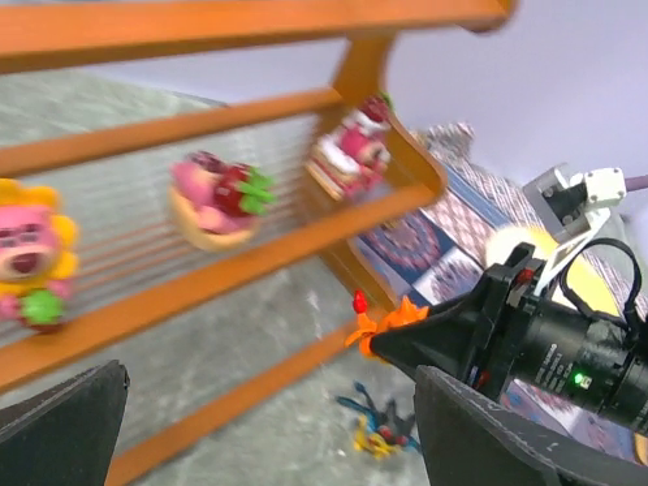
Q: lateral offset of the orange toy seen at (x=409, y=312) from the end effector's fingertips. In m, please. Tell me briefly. Probably 0.094 m to the right.
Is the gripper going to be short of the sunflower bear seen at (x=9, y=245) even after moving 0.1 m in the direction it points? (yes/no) No
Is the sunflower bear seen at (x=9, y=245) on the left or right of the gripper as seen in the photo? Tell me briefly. Should be left.
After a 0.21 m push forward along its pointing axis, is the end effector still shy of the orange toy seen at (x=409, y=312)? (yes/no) No
